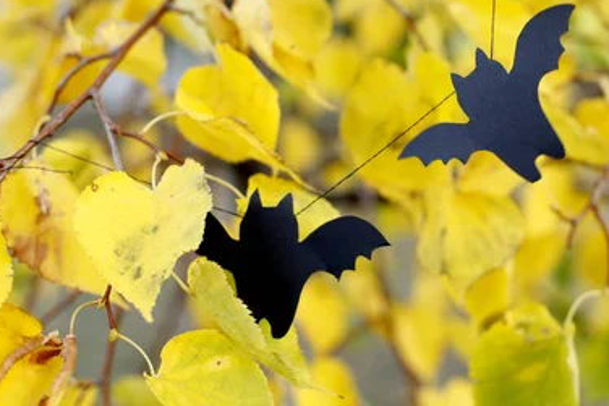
The black paper bat at 284,256 is how far from the camera?
A: 193.9 cm B: 97.3 cm C: 48.8 cm
C: 48.8 cm
What's the as-the-crow-flies distance from the black paper bat at 284,256 to the thin string at 378,152?
A: 7.6 cm B: 15.6 cm
A: 7.6 cm
What's the distance to the thin string at 378,152 from the camera position?
A: 7.7 cm B: 28.4 cm C: 54.6 cm D: 14.8 cm
C: 54.6 cm
